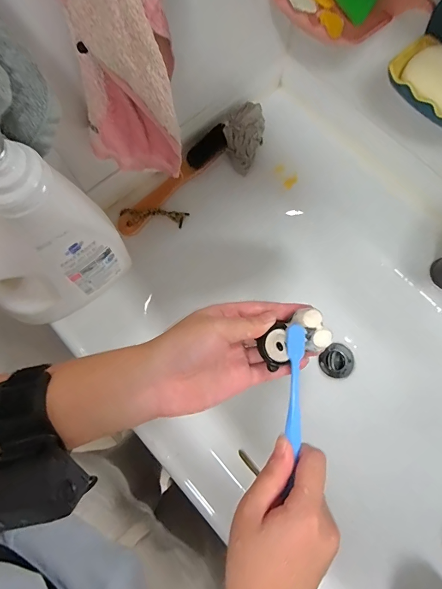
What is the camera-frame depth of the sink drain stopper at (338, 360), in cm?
62.4
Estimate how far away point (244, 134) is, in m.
0.519
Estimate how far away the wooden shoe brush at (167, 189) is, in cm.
52.2
